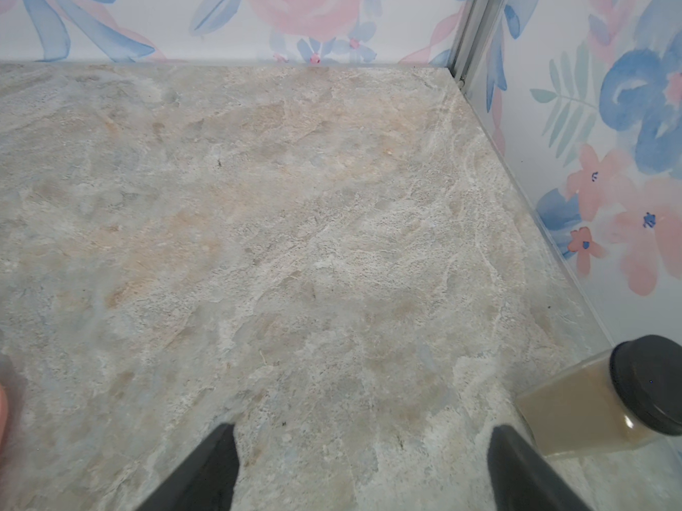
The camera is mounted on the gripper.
What distance is the bottle at pixel [585, 415] from the robot's fingertips?
[A] 8.2 cm
[B] 16.4 cm
-> B
